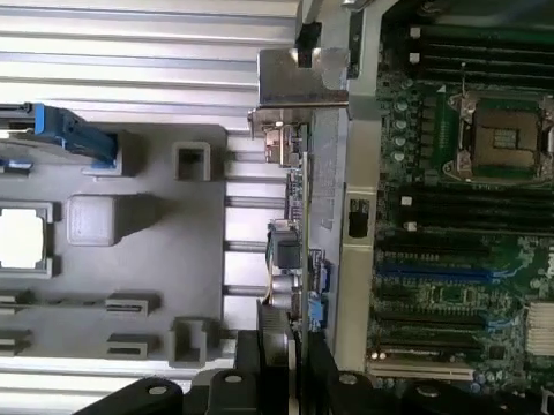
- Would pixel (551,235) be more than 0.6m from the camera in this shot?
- no
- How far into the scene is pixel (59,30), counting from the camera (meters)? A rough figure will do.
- It's roughly 0.39m from the lens.
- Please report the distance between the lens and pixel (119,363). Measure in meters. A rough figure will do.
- That's 0.39m.
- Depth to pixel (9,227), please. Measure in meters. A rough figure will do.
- About 0.36m.
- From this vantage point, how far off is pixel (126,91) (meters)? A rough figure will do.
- 0.39m or so.
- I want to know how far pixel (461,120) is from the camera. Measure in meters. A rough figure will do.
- Roughly 0.38m from the viewpoint.
